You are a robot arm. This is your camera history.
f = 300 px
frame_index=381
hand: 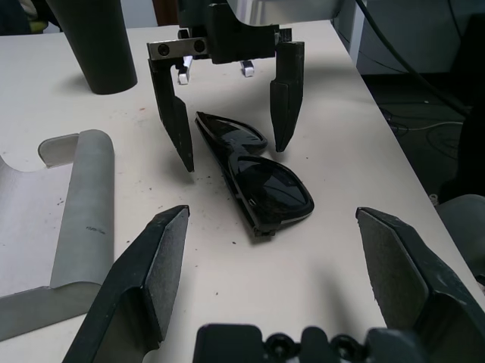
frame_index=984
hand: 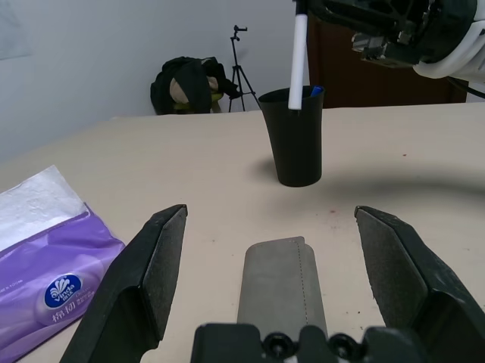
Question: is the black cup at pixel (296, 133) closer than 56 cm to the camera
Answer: Yes

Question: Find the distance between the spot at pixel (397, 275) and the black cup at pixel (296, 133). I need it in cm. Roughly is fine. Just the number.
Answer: 28

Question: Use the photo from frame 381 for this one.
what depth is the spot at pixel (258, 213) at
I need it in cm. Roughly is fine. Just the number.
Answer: 16

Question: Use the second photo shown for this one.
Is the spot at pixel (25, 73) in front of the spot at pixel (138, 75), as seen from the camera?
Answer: Yes

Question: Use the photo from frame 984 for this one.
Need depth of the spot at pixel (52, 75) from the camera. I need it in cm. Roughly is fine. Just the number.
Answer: 128

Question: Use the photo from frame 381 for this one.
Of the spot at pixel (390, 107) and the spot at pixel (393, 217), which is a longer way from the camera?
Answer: spot at pixel (390, 107)

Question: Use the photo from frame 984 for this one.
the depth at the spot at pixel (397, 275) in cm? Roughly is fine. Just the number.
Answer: 9

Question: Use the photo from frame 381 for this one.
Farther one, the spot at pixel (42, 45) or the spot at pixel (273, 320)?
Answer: spot at pixel (42, 45)

